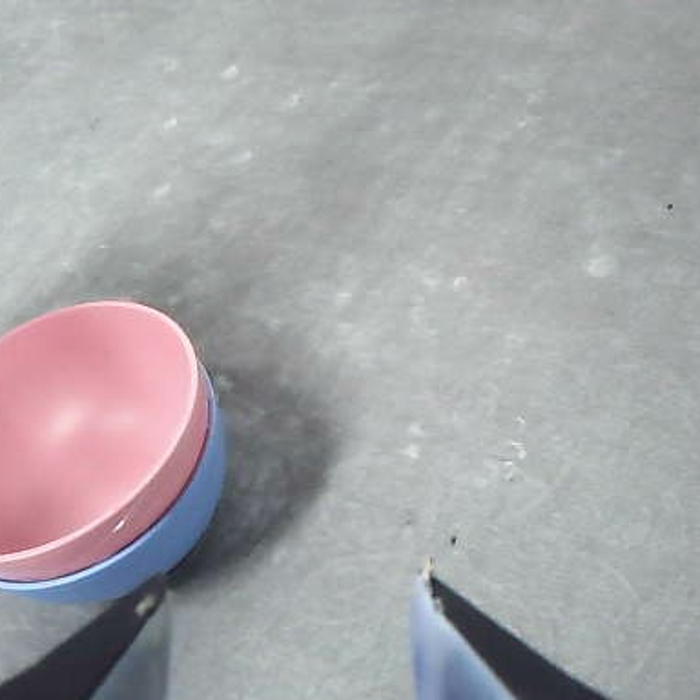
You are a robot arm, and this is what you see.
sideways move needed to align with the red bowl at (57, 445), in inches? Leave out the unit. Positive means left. 5.1
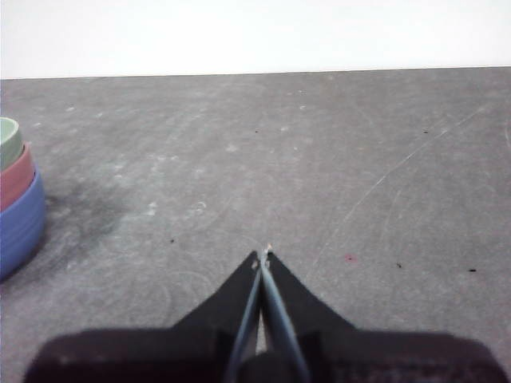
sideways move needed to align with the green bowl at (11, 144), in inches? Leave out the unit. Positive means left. 7.4
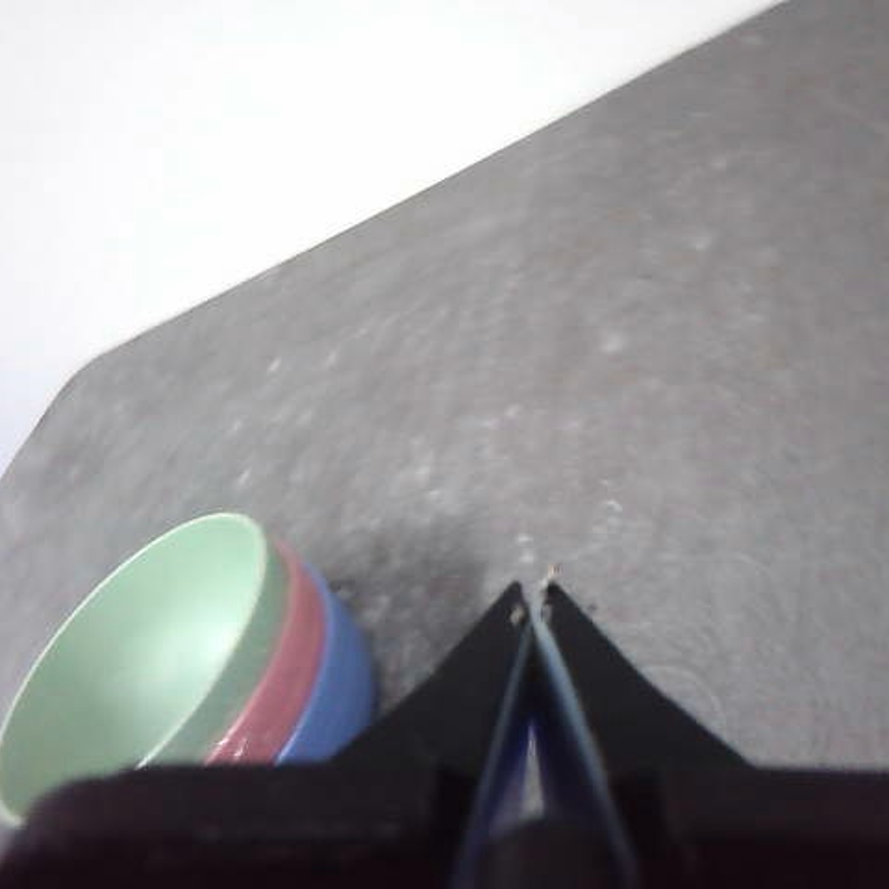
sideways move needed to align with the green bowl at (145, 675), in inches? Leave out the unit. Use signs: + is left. 7.8
